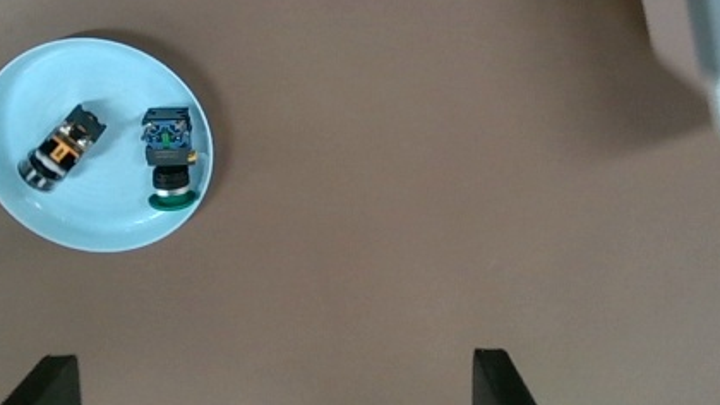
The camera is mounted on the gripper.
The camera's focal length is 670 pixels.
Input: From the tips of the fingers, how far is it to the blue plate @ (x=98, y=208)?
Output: 436 millimeters
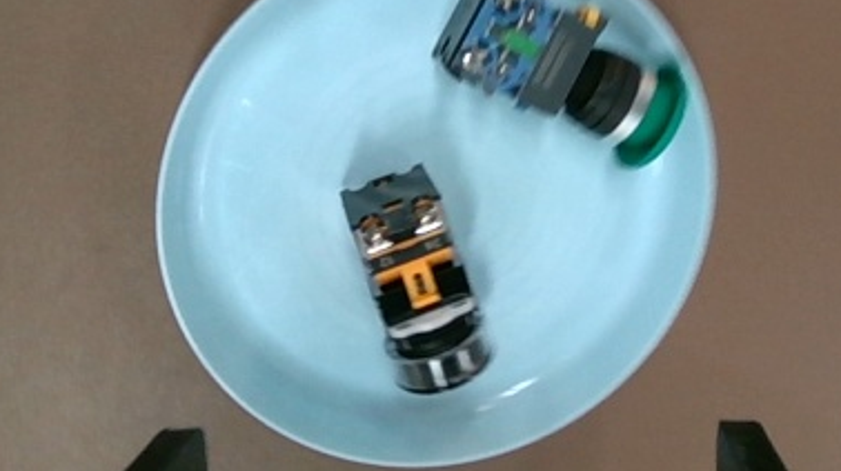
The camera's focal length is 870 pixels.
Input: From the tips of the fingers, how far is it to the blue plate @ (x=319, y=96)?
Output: 143 millimeters
